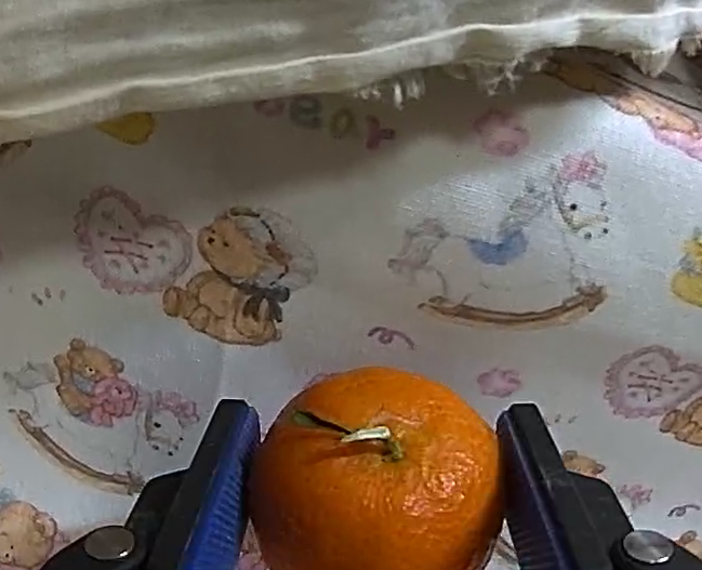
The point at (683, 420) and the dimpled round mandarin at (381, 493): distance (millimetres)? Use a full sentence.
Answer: The dimpled round mandarin at (381, 493) lies at a distance from the point at (683, 420) of about 106 millimetres.
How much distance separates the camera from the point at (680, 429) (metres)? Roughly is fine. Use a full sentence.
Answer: From the lens, the point at (680, 429) is about 0.16 metres away.
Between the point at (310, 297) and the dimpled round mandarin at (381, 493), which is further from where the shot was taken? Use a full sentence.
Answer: For the dimpled round mandarin at (381, 493) versus the point at (310, 297), the deeper object is the point at (310, 297).
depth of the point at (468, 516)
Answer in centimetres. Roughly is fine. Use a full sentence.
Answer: In camera coordinates, the point at (468, 516) has a depth of 10 centimetres.
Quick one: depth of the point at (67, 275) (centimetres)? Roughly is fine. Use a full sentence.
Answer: The camera is separated from the point at (67, 275) by 15 centimetres.
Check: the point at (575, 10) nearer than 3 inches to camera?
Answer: no
